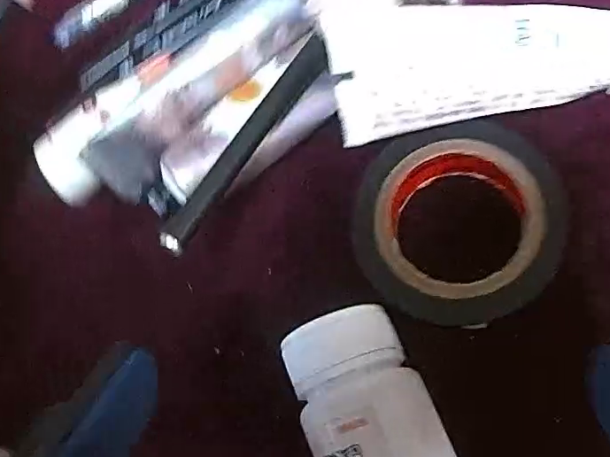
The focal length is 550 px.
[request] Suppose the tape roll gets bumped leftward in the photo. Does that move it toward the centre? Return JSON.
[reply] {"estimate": "yes"}
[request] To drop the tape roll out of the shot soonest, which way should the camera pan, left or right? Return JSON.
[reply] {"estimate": "left"}
